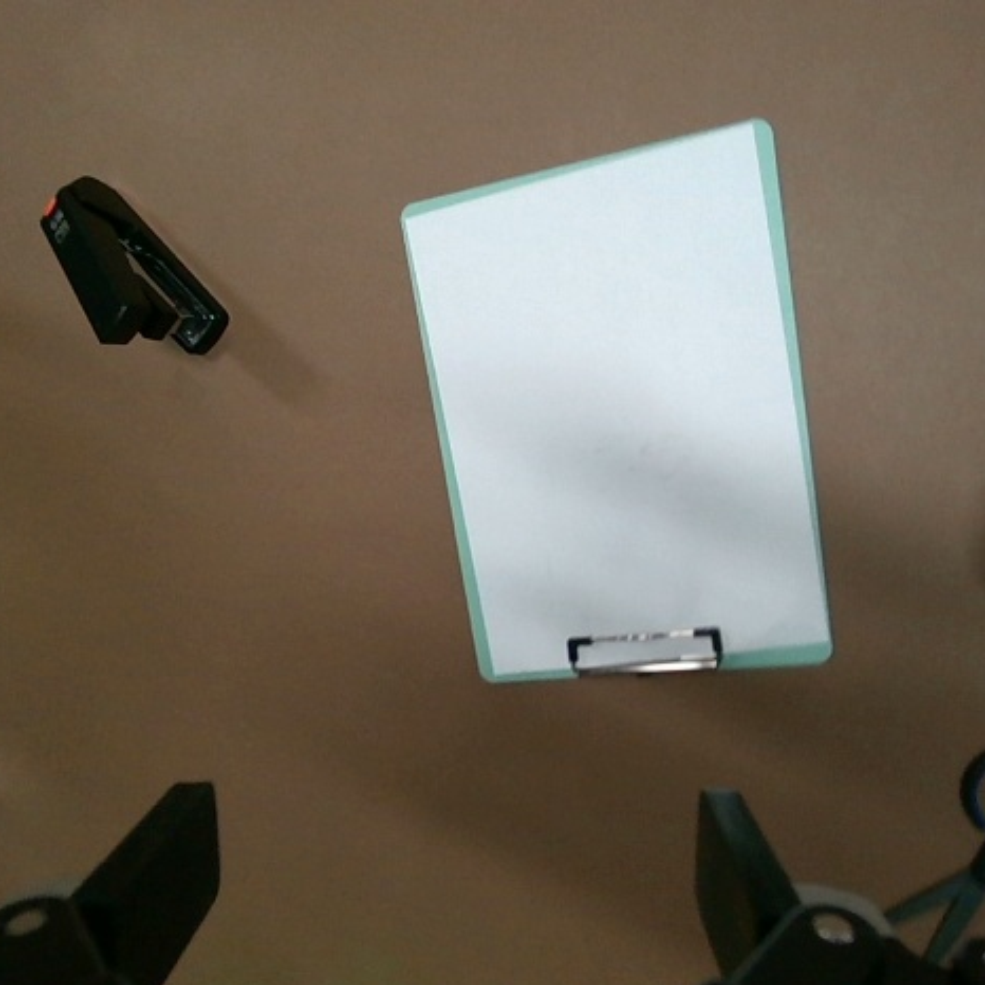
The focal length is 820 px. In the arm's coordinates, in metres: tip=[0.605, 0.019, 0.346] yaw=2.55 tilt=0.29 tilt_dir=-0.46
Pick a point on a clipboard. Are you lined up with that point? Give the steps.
Clipboard: at (605, 307)
Where the gripper would land: (661, 523)
Gap right in the picture ≈ -0.035 m
Gap up in the picture ≈ 0.129 m
Picture right, in the arm's axes = (cos(yaw), sin(yaw)) = (cos(2.55), sin(2.55)) = (-0.830, 0.558)
Picture up, in the arm's axes = (-sin(yaw), cos(yaw)) = (-0.558, -0.830)
Move = gap right · picture right + gap up · picture up = -0.035 · (-0.830, 0.558) + 0.129 · (-0.558, -0.830) = (-0.043, -0.127) m
New position = tip + move = (0.605, 0.019) + (-0.043, -0.127) = (0.562, -0.108) m
Length of the move = √((-0.043)² + (-0.127)²) = 0.134 m
Lined up (within 0.02 m)? 0.134 ≥ 0.02, so no
